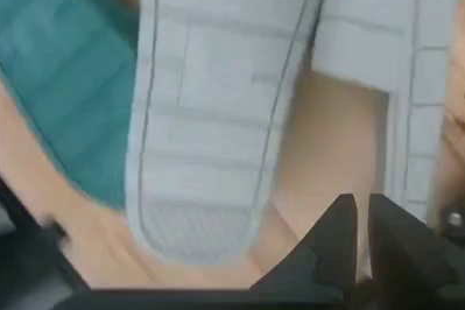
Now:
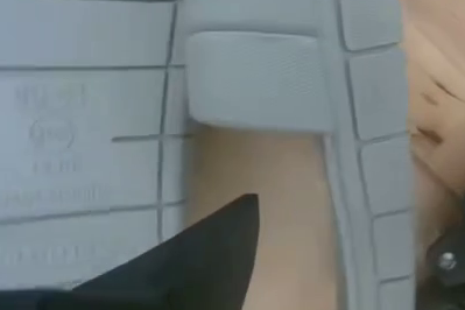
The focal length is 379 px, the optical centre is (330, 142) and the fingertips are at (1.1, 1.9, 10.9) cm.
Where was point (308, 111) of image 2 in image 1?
[382, 79]
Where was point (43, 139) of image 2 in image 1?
[213, 68]
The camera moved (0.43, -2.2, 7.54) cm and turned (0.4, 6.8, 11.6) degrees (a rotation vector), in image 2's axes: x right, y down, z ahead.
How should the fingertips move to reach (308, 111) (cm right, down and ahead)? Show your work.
In image 1: (382, 79)
Lens distortion: small
With the camera's turn undone = (382, 79) rotated by (-0.4, -6.8, -11.6) degrees = (324, 78)
Disparity in y = 78 - 111 = -33 px
Pixels from centre = 78 - 142 = -64 px
Depth = (focal length * move down - pixels from centre * move ahead) / disparity = (379 * (-2.2) - (-64) * 7.54) / (-33) = (-833.8 - (-482.56)) / (-33) = -351.24 / (-33) = 10.6 cm
Right of the camera = (x - centre x) * depth / focal length = (308 - 330) * 10.6 / 379 = -0.6 cm
Down from the camera = (y - centre y) * depth / focal length = (111 - 142) * 10.6 / 379 = -0.9 cm
Offset = (right, down, depth) - fingertips = (-0.6, -0.9, 10.6) - (1.1, 1.9, 10.9) = (-1.7, -2.8, -0.3) cm
If I closed now, would that point be between the fingertips? no
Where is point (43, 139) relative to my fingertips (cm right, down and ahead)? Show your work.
In image 1: (213, 68)
Lens distortion: small
With the camera's turn undone = (213, 68) rotated by (-0.4, -6.8, -11.6) degrees = (149, 98)
Disparity in x = 149 - 43 = 106 px
Pixels from centre = 149 - 330 = -181 px
Depth = (focal length * move right - pixels from centre * move ahead) / disparity = (379 * 0.43 - (-181) * 7.54) / 106 = (162.97 - (-1364.74)) / 106 = 1527.71 / 106 = 14.4 cm
Right of the camera ≈ -11.1 cm
Down from the camera ≈ -0.1 cm
Offset = (right, down, depth) - fingertips = (-11.1, -0.1, 14.4) - (1.1, 1.9, 10.9) = (-12.2, -2.0, 3.5) cm
If I closed now, would that point be between the fingertips? no
